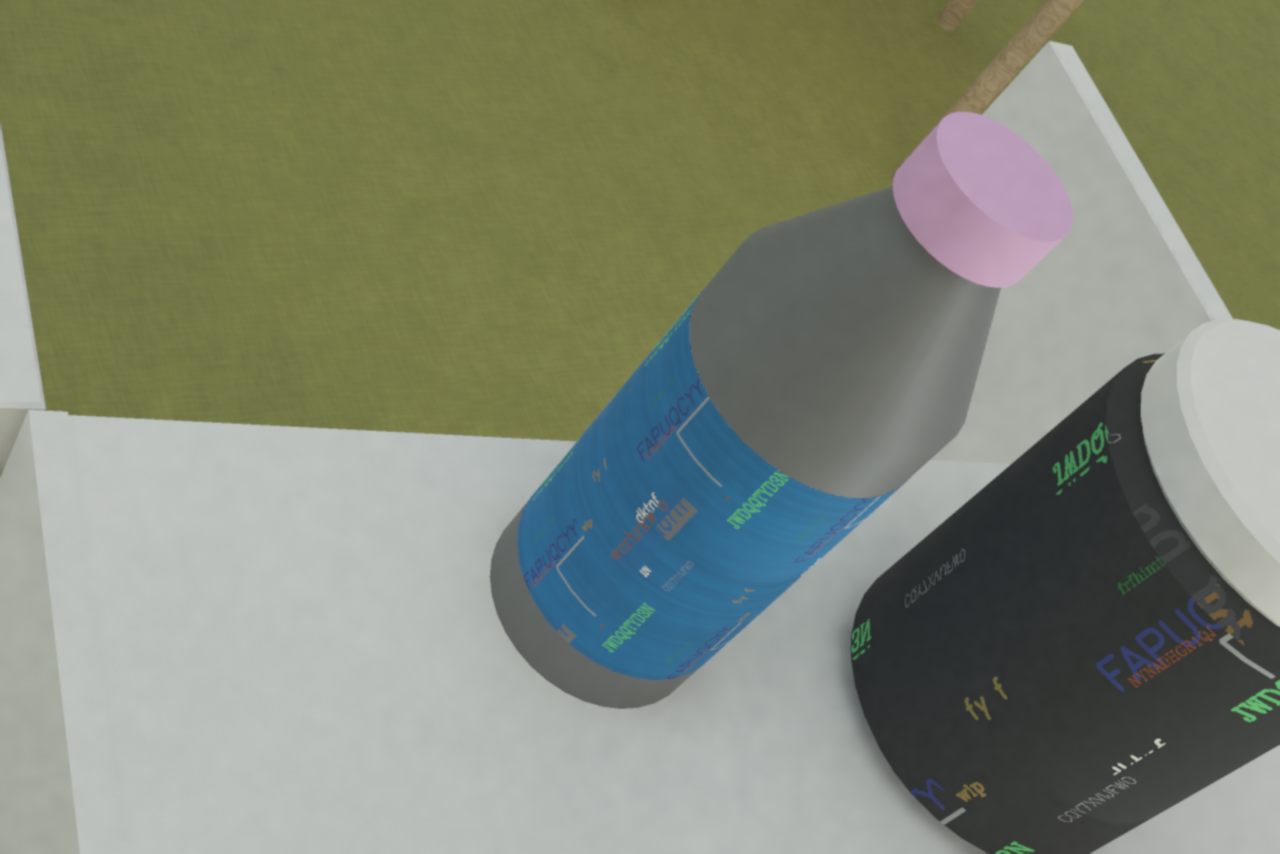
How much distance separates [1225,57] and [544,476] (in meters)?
2.337

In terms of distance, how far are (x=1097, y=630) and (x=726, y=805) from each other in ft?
0.307

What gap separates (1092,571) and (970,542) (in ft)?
0.135

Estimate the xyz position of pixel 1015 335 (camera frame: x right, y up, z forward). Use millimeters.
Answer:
(162, 40, 712)

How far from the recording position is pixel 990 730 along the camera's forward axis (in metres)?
0.382

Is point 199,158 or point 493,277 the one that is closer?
point 199,158

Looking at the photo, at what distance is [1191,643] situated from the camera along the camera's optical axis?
34.3 cm

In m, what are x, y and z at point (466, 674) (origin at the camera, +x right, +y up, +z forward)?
(-0.039, -0.055, 0.366)

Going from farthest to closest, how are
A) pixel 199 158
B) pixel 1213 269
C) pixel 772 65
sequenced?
1. pixel 1213 269
2. pixel 772 65
3. pixel 199 158

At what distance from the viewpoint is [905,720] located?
1.310 feet

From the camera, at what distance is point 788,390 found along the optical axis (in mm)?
303

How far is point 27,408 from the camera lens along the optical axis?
1.149 ft

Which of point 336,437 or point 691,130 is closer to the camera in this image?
point 336,437

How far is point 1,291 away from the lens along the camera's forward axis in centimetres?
36.3

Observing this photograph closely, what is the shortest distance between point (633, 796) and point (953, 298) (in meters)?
0.141

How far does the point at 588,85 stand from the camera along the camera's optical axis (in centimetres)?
163.6

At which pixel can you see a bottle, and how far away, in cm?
[773, 418], 30.7 cm

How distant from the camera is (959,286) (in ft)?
0.967
